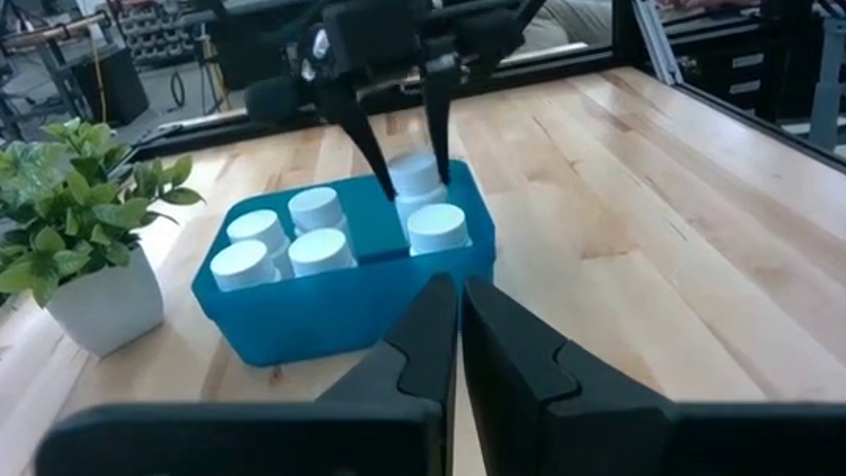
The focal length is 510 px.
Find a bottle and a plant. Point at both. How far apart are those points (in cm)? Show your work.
Bottle: at (436, 224), depth ≈ 30.7 cm
Plant: at (50, 188), depth ≈ 30.4 cm
Offset across the image ≈ 23.4 cm
Depth offset = 30.7 - 30.4 = 0.3 cm
Straight-line distance = √(offset across the image² + depth offset²) = √(23.4² + 0.3²) = 23.4 cm
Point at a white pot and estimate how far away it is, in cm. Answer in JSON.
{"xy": [105, 307], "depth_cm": 35.3}
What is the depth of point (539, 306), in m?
0.331
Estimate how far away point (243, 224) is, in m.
0.354
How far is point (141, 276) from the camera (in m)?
0.366
